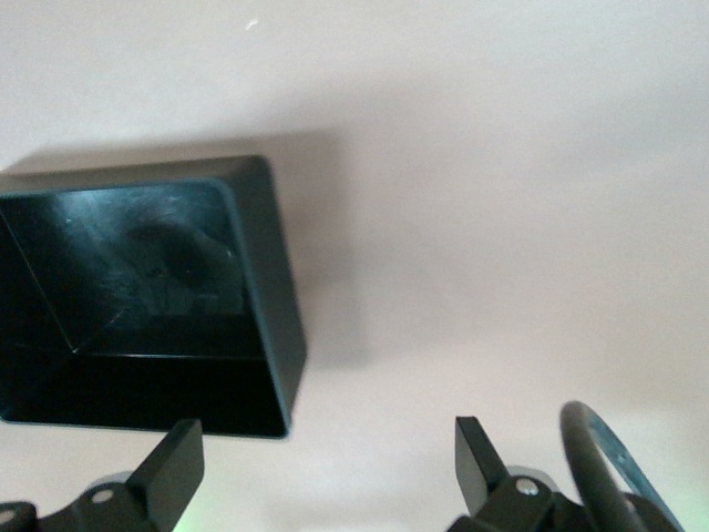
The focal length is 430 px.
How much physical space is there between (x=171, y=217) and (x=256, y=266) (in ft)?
0.46

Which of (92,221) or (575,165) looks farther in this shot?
(92,221)

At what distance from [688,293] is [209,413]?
1.418 feet

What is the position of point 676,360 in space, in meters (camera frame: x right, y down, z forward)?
(0.295, 0.086, 0.392)

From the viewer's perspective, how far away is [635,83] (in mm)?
297

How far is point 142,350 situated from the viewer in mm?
468

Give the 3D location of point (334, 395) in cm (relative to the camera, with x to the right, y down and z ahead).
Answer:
(-2.7, 14.5, 48.9)

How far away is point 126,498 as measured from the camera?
10.3 centimetres

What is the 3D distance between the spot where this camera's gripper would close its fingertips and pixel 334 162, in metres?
0.25

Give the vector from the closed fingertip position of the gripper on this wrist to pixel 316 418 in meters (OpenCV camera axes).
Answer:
(-0.038, 0.120, 0.347)

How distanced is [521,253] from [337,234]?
163 mm

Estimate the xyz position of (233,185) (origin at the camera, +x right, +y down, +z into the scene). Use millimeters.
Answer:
(-81, -54, 279)

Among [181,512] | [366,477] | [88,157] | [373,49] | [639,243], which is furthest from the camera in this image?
[366,477]

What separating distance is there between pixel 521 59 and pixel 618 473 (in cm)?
42.4

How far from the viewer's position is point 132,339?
0.47 m

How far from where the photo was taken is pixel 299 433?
52.8 cm

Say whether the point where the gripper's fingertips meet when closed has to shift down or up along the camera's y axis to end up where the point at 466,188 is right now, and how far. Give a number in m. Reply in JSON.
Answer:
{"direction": "up", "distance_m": 0.125}

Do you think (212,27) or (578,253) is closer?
(212,27)

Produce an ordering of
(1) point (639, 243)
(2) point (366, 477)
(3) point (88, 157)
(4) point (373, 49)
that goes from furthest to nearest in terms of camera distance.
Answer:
(2) point (366, 477), (3) point (88, 157), (1) point (639, 243), (4) point (373, 49)

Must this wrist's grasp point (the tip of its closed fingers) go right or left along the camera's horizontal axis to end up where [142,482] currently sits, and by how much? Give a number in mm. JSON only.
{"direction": "left", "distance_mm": 46}

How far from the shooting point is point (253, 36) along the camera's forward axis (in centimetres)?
32.7

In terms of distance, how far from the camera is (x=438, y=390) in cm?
45.8

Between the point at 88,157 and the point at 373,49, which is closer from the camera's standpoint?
the point at 373,49

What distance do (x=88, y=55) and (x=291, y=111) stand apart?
0.18m

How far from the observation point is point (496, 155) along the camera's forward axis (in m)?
0.34

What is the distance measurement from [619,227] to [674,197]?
0.138 ft

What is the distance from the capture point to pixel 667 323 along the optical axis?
376mm
